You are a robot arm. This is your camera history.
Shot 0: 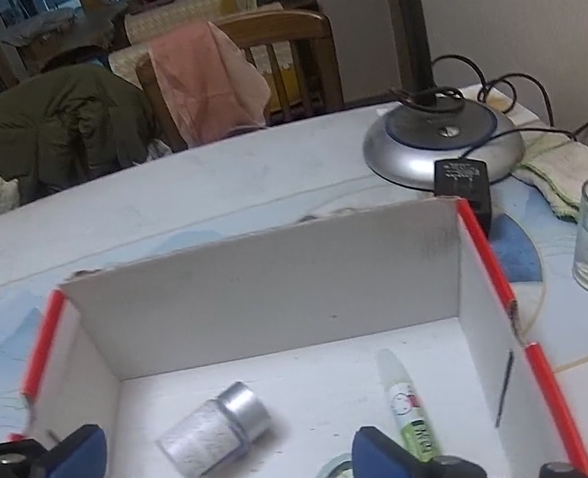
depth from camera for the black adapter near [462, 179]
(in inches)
18.2
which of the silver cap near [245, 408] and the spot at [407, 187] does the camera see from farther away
spot at [407, 187]
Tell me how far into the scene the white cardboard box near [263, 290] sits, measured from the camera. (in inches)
14.1
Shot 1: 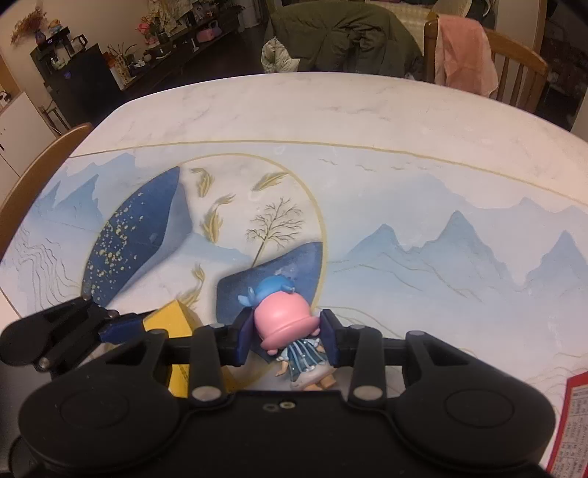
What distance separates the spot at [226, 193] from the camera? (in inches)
9.9
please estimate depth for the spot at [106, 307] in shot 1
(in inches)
8.2
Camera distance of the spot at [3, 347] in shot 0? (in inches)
18.6
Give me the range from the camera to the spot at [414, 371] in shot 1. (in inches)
2.8
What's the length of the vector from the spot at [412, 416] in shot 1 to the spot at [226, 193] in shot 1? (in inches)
9.4
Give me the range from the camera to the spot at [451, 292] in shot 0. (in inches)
14.6
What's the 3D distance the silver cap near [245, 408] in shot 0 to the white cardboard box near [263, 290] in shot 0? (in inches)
3.3
